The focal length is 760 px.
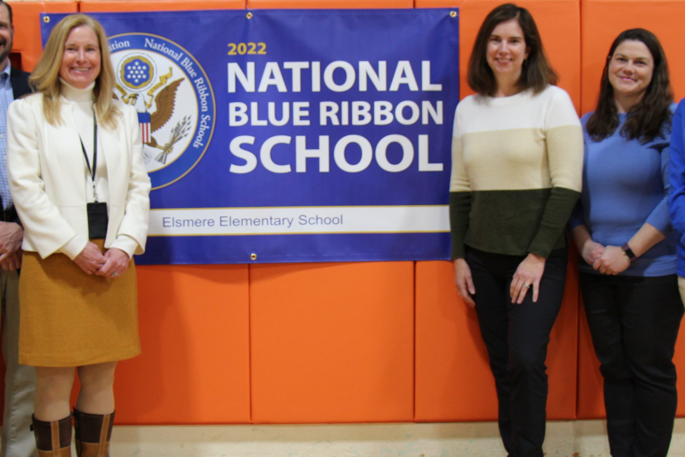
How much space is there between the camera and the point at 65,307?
240 centimetres

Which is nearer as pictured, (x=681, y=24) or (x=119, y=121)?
(x=119, y=121)

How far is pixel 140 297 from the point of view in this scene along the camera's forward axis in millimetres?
2945

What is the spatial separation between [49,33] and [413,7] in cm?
141

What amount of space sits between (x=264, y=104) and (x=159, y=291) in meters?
0.84

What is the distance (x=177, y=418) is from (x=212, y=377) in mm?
217

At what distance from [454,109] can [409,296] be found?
75 cm

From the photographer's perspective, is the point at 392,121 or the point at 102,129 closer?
the point at 102,129

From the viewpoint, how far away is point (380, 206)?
3.00m

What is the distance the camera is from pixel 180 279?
297cm

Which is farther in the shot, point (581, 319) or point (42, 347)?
point (581, 319)

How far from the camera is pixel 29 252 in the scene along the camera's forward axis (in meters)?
2.43

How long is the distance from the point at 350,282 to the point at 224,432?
0.79 m

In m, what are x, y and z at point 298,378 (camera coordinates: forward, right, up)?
(3.01, -0.18, -0.60)

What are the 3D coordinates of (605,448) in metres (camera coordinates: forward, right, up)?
(3.12, 1.07, -0.89)

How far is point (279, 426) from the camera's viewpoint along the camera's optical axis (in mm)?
3028

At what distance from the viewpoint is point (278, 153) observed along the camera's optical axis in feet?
9.69

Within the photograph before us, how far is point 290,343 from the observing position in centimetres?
301

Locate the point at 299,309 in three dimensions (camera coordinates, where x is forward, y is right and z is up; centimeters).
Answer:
(301, -17, -32)

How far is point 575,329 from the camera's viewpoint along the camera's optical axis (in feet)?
10.0

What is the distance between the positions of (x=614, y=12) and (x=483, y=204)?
100 cm
